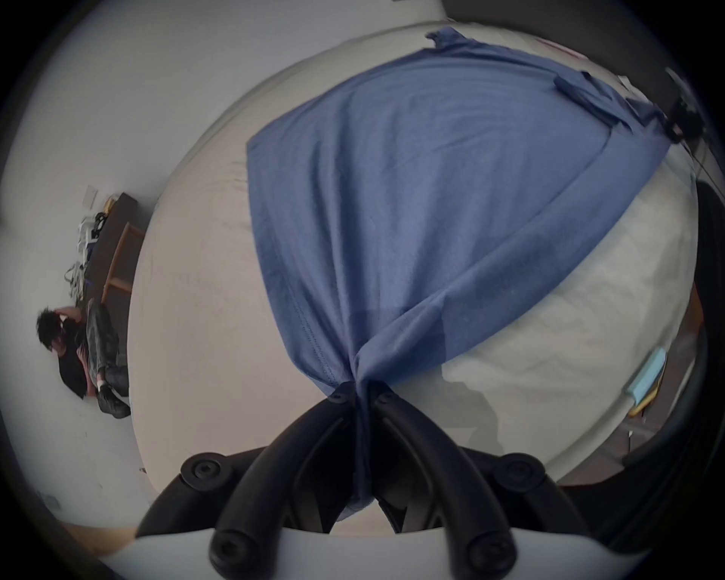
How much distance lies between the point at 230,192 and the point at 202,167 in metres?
0.365

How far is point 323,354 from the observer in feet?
0.450

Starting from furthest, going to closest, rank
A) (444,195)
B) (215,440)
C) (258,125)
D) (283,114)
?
(258,125) > (283,114) > (215,440) > (444,195)

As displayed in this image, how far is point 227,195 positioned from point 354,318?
1.035ft

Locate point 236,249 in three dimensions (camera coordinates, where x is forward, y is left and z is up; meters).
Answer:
(0.220, 0.148, 0.048)

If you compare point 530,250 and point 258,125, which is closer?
point 530,250

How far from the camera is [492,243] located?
12.0 centimetres

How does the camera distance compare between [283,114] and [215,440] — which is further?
[283,114]

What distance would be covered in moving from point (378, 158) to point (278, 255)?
0.420 ft

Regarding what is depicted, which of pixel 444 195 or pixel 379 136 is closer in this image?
pixel 444 195

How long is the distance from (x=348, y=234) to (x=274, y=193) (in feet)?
0.410

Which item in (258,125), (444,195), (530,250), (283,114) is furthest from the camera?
(258,125)

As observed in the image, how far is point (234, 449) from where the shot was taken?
149mm

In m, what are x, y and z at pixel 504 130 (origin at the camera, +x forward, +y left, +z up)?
(0.135, -0.134, 0.152)

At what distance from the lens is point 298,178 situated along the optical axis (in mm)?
204

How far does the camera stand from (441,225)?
13.5 centimetres

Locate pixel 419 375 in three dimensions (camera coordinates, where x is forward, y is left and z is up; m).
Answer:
(0.122, -0.035, -0.052)

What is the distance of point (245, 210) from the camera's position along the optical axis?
9.46 inches

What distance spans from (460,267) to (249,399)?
198 millimetres

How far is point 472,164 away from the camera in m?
0.139

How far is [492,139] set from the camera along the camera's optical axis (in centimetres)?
13.8

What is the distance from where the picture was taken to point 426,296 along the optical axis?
128 millimetres

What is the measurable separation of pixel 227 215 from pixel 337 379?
0.276 m
